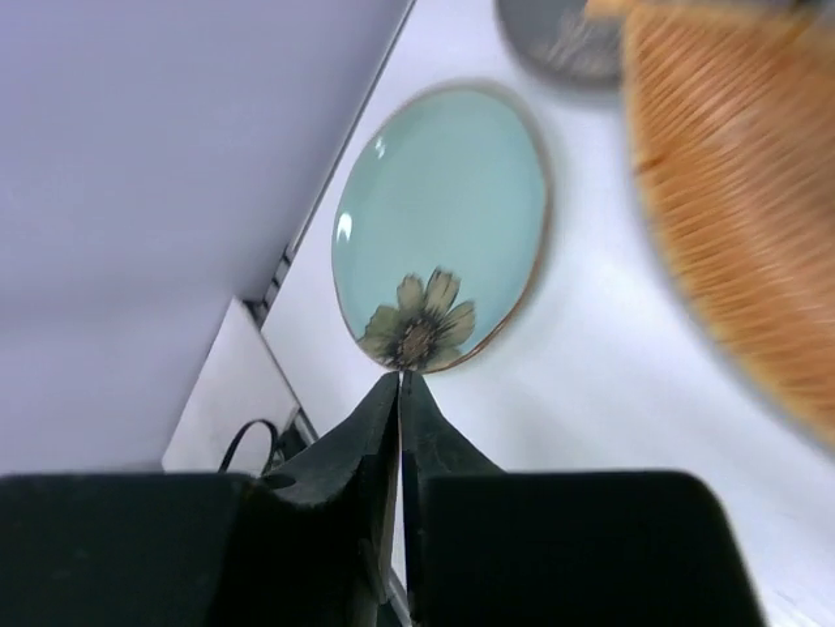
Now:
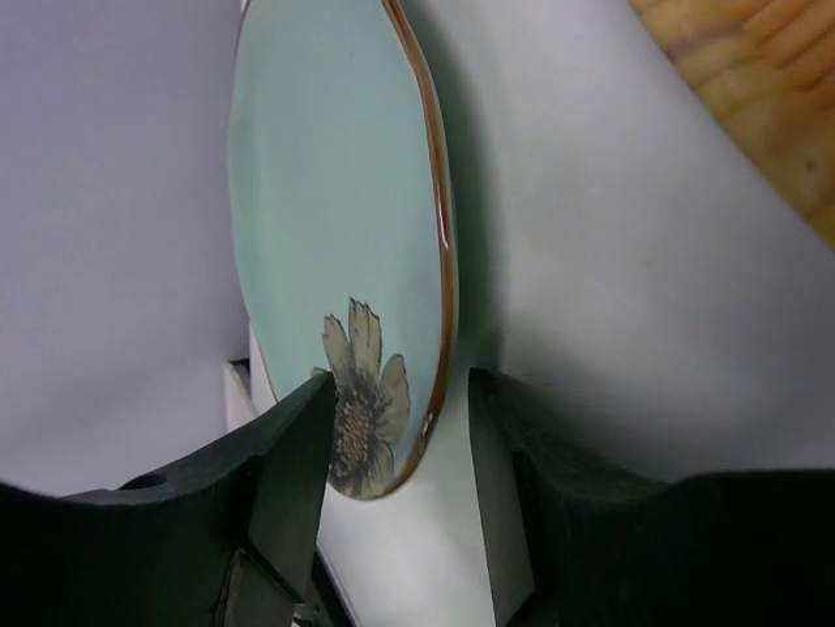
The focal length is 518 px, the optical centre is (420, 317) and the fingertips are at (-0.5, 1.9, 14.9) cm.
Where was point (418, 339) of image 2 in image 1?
[492, 296]
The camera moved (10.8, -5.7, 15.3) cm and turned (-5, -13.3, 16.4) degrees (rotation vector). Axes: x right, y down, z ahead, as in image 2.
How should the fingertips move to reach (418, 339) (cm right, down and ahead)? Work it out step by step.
Same point in image 1: (492, 296)
Lens distortion: small
Without the rotation = (492, 296) rotated by (5, 13.3, -16.4) degrees = (604, 209)
Shift in x = 604 - 418 = 186 px
Pixels from centre = 604 - 420 = 184 px
Depth = (focal length · move right - pixels from centre · move ahead) / shift = (518 · 10.8 - 184 · 15.3) / 186 = (5594.4 - 2815.2) / 186 = 2779.2 / 186 = 14.9 cm
Right of the camera = (x - centre x) · depth / focal length = (418 - 420) · 14.9 / 518 = -0.1 cm
Down from the camera = (y - centre y) · depth / focal length = (339 - 317) · 14.9 / 518 = 0.6 cm
From the fingertips = (right, down, depth) - fingertips = (-0.1, 0.6, 14.9) - (-0.5, 1.9, 14.9) = (0.4, -1.3, 0.0) cm
Between the fingers? maybe
